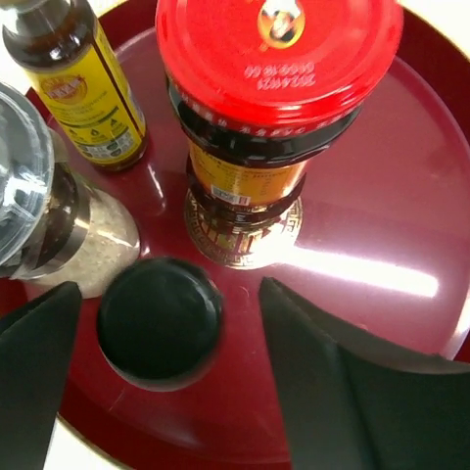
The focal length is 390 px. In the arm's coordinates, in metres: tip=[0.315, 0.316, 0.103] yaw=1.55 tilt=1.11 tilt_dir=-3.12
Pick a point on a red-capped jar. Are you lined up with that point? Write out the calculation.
Red-capped jar: at (278, 59)
Going straight down, the gripper lands at: (169, 288)
Offset right in the image: about 0.037 m
Offset up in the image: about 0.053 m
Image right, in the arm's axes = (cos(yaw), sin(yaw)) = (cos(1.55), sin(1.55)) = (0.021, 1.000)
Image up, in the arm's axes = (-sin(yaw), cos(yaw)) = (-1.000, 0.021)
Move = offset right * image right + offset up * image up = 0.037 * (0.021, 1.000) + 0.053 * (-1.000, 0.021) = (-0.052, 0.038) m
Target = tip + move = (0.315, 0.316) + (-0.052, 0.038) = (0.263, 0.354) m
Distance to move = sqrt((-0.052)^2 + 0.038^2) = 0.064 m
Lined up (within 0.02 m)? 0.064 >= 0.02, so no
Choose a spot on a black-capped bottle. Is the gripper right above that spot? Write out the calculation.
Black-capped bottle: at (159, 328)
Going straight down, the gripper lands at: (169, 288)
Offset right in the image: about 0.001 m
Offset up in the image: about -0.015 m
Image right, in the arm's axes = (cos(yaw), sin(yaw)) = (cos(1.55), sin(1.55)) = (0.021, 1.000)
Image up, in the arm's axes = (-sin(yaw), cos(yaw)) = (-1.000, 0.021)
Move = offset right * image right + offset up * image up = 0.001 * (0.021, 1.000) + (-0.015) * (-1.000, 0.021) = (0.015, 0.001) m
Target = tip + move = (0.315, 0.316) + (0.015, 0.001) = (0.330, 0.317) m
Distance to move = sqrt(0.015^2 + 0.001^2) = 0.015 m
Lined up (within 0.02 m)? 0.015 < 0.02, so yes
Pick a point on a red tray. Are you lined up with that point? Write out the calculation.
Red tray: at (415, 246)
Going straight down, the gripper lands at: (169, 288)
Offset right in the image: about 0.131 m
Offset up in the image: about 0.030 m
Image right, in the arm's axes = (cos(yaw), sin(yaw)) = (cos(1.55), sin(1.55)) = (0.021, 1.000)
Image up, in the arm's axes = (-sin(yaw), cos(yaw)) = (-1.000, 0.021)
Move = offset right * image right + offset up * image up = 0.131 * (0.021, 1.000) + 0.030 * (-1.000, 0.021) = (-0.027, 0.132) m
Target = tip + move = (0.315, 0.316) + (-0.027, 0.132) = (0.288, 0.448) m
Distance to move = sqrt((-0.027)^2 + 0.132^2) = 0.135 m
Lined up (within 0.02 m)? 0.135 >= 0.02, so no
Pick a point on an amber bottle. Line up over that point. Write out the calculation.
Amber bottle: at (77, 88)
Going straight down, the gripper lands at: (169, 288)
Offset right in the image: about -0.036 m
Offset up in the image: about 0.080 m
Image right, in the arm's axes = (cos(yaw), sin(yaw)) = (cos(1.55), sin(1.55)) = (0.021, 1.000)
Image up, in the arm's axes = (-sin(yaw), cos(yaw)) = (-1.000, 0.021)
Move = offset right * image right + offset up * image up = -0.036 * (0.021, 1.000) + 0.080 * (-1.000, 0.021) = (-0.081, -0.034) m
Target = tip + move = (0.315, 0.316) + (-0.081, -0.034) = (0.234, 0.282) m
Distance to move = sqrt((-0.081)^2 + (-0.034)^2) = 0.088 m
Lined up before the move (within 0.02 m)? 0.088 >= 0.02, so no
